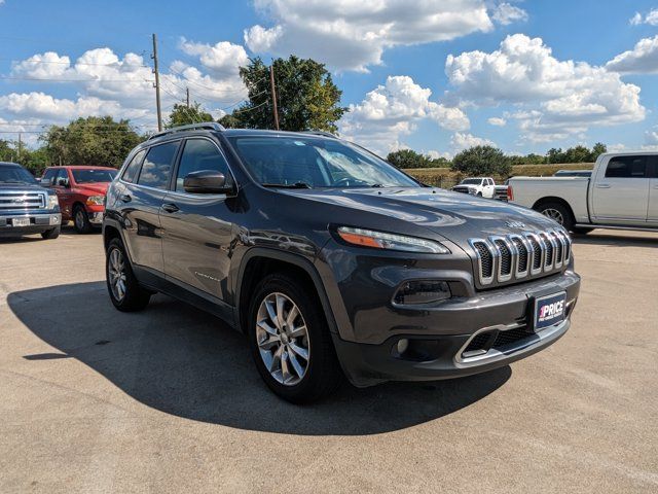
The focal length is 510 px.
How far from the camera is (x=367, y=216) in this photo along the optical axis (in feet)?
8.93

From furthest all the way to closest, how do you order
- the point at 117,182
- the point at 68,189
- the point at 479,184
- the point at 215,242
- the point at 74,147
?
1. the point at 74,147
2. the point at 479,184
3. the point at 68,189
4. the point at 117,182
5. the point at 215,242

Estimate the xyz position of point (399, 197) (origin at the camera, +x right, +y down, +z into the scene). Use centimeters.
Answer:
(45, -32, 326)

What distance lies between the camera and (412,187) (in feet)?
13.2

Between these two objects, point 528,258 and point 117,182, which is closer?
point 528,258

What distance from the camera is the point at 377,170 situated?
4340 millimetres

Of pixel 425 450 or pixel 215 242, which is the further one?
pixel 215 242

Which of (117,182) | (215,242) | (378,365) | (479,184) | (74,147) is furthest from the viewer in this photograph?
(74,147)

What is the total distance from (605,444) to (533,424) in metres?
0.36

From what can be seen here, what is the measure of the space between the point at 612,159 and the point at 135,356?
11113 millimetres

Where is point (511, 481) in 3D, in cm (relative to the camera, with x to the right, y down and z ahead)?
(85, 108, 236)

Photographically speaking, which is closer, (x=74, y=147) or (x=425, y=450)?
(x=425, y=450)

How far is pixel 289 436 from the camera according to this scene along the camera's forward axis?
2.76 meters

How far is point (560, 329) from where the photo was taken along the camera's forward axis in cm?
312

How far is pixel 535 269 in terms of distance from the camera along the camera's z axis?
9.68 ft

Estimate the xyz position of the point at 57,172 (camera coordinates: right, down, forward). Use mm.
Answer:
(-7658, -2099, 14359)

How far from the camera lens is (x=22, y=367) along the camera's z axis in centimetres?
379

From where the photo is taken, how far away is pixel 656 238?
11992 millimetres

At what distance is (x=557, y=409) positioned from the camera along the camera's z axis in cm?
308

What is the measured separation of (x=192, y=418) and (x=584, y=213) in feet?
36.0

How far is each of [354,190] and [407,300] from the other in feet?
3.68

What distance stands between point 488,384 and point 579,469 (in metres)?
0.98

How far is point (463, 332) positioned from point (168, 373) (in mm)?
2191
